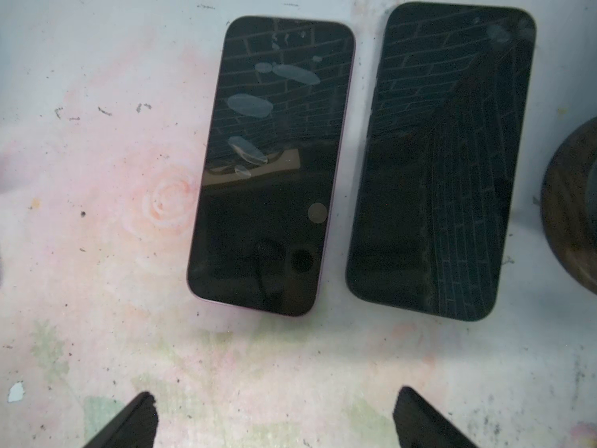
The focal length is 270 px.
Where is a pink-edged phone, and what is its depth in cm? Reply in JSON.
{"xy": [271, 165], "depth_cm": 14.2}
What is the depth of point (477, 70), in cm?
13.6
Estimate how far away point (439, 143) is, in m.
0.14
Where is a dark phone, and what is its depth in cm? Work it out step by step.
Position in the image: (441, 165)
Edges: (366, 145), (515, 168)
Size in the image = √((515 − 366)² + (168 − 145)²) = 151 px
Physical size ≈ 7.2 cm
Distance = focal length × physical size / size in the image = 270 × 7.2 / 151 = 12.9 cm
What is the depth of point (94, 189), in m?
0.16
